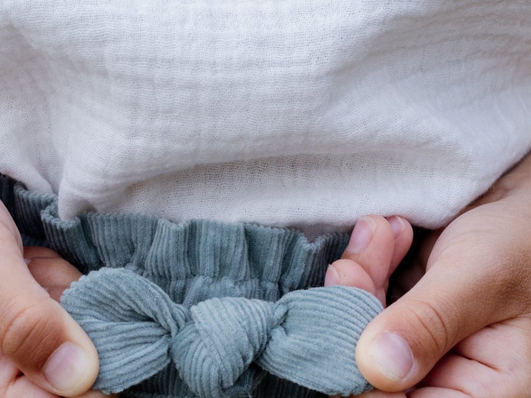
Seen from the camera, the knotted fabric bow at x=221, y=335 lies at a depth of 16 in.
